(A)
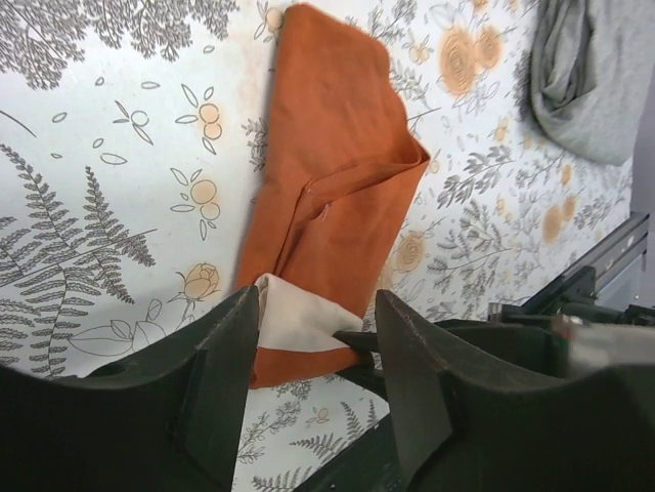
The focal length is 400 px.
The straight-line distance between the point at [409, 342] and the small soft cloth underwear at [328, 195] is 13.6 centimeters.
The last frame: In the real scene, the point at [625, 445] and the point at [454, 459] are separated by 3.8 centimeters, point to point.
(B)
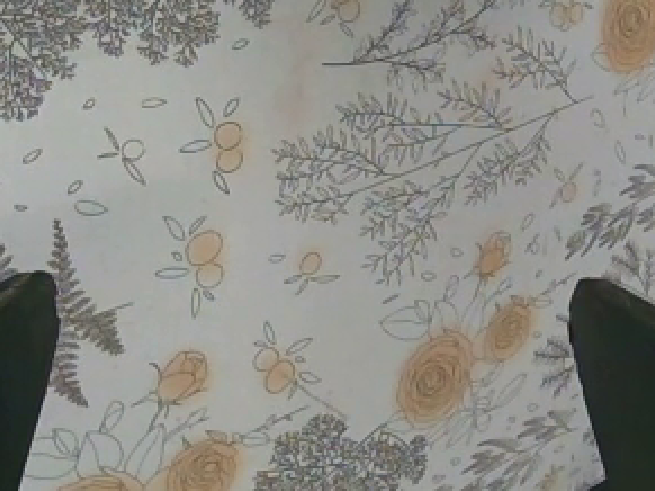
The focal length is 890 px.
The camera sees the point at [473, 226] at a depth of 35.1 centimeters.
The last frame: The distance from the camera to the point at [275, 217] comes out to 29.4 centimeters.
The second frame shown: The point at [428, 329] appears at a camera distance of 35.3 centimeters.
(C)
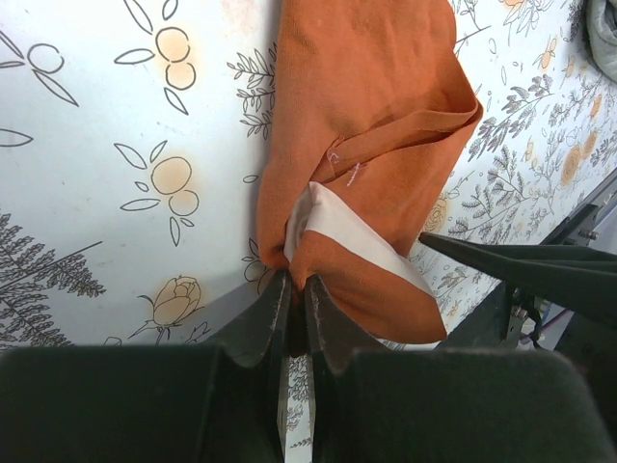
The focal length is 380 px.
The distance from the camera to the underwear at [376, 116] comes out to 15.5 centimeters.
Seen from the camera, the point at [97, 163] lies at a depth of 10.2 centimeters.
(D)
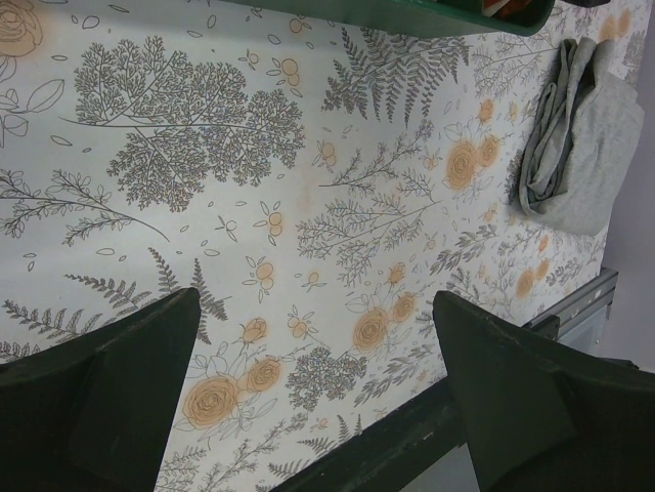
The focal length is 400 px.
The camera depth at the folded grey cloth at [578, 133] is 39.9 centimeters.
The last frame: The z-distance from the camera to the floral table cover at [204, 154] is 23.3 centimeters.
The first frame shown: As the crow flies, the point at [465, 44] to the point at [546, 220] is 20.9 centimeters.
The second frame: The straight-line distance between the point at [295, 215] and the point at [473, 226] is 8.6 centimeters.
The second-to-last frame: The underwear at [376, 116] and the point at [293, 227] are 6.0 centimeters apart.
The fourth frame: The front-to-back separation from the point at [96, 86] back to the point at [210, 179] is 4.4 centimeters.
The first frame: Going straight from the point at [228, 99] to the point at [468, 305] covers 26.0 centimeters.
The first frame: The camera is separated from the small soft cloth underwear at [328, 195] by 22.4 centimeters.
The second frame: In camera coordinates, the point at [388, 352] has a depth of 34.4 centimeters.
